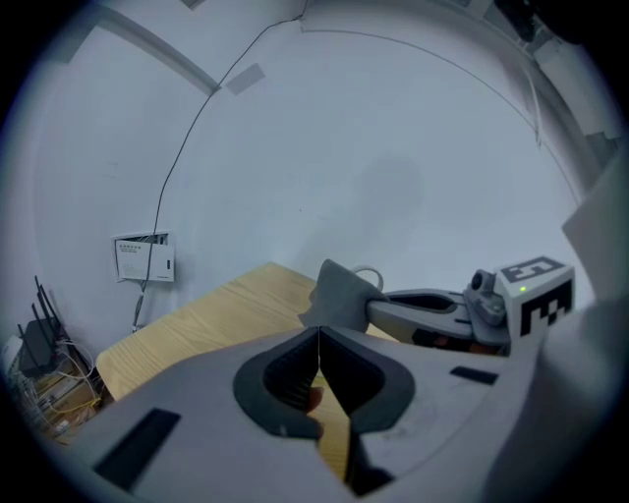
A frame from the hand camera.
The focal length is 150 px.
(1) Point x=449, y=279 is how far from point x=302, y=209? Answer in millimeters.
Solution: ~673 mm.
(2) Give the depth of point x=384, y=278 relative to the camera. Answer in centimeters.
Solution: ~54.4 cm.
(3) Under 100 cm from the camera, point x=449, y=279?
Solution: Yep.
